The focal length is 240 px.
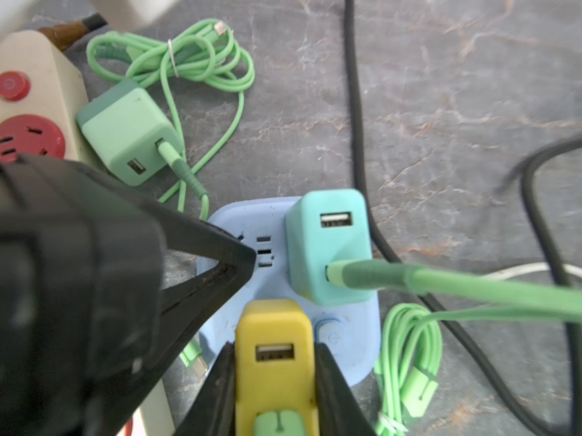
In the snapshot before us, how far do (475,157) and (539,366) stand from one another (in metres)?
0.144

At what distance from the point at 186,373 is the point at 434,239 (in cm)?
18.5

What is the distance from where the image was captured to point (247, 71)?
0.585ft

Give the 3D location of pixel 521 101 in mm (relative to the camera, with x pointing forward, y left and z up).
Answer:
(215, -189, 90)

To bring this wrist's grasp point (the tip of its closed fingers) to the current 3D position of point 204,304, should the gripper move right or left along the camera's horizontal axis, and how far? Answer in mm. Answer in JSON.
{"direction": "left", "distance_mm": 29}

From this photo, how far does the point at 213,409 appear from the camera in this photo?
0.062m

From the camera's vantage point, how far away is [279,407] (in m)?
0.073

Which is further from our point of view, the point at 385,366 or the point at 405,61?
the point at 405,61

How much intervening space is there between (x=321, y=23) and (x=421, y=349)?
228mm

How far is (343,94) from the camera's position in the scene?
0.619 feet

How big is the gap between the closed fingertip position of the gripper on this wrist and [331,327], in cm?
3.9

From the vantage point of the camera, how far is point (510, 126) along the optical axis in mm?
209

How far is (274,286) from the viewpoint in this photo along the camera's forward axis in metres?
0.130

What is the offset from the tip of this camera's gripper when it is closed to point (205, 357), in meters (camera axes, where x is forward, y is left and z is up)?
(0.025, 0.037, -0.015)

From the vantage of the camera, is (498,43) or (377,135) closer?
(377,135)

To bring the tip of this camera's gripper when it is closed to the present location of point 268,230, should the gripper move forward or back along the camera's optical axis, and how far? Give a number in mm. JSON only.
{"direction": "forward", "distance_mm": 38}

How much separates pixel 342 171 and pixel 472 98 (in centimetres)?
12.7

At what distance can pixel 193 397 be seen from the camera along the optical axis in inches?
5.62

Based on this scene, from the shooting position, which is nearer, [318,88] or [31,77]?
[31,77]

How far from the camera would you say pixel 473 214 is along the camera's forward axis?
7.57 inches

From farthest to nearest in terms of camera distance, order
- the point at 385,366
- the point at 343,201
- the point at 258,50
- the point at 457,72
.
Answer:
the point at 457,72 > the point at 258,50 > the point at 385,366 > the point at 343,201

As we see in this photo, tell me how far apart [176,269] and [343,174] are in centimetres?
12.8

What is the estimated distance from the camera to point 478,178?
0.197 metres

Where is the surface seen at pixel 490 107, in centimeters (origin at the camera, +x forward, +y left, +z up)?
(20.9, -16.1, 8.4)

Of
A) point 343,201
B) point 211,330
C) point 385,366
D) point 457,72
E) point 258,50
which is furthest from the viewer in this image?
point 457,72

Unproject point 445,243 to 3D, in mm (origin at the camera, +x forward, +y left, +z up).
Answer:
(185, -110, -18)

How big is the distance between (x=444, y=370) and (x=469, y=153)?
149 mm
